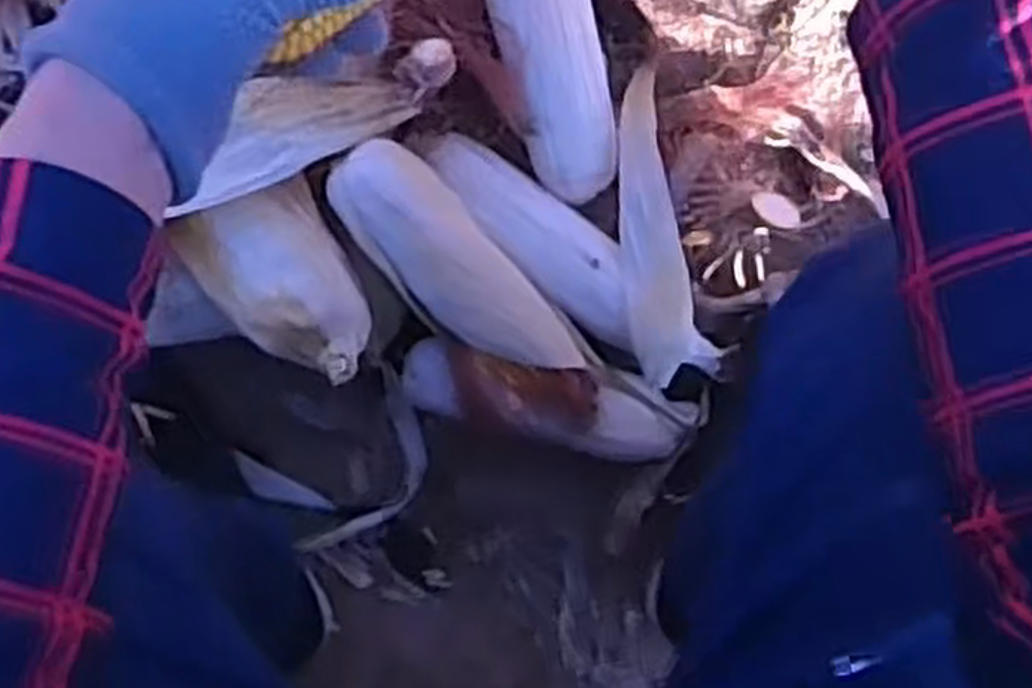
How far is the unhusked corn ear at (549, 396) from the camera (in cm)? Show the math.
Edge pixels: (404, 359), (690, 435)
Actual span ≈ 18.2 cm
Apparent span = √((690 − 404)² + (435 − 359)²) = 296 px
Focal length ≈ 1160 px
Distance = focal length × actual span / apparent span = 1160 × 18.2 / 296 = 71.3 cm
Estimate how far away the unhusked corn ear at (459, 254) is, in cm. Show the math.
Edge pixels: (352, 149), (546, 369)
Actual span ≈ 16.9 cm
Apparent span = √((546 − 352)² + (369 − 149)²) = 293 px
Distance = focal length × actual span / apparent span = 1160 × 16.9 / 293 = 66.9 cm
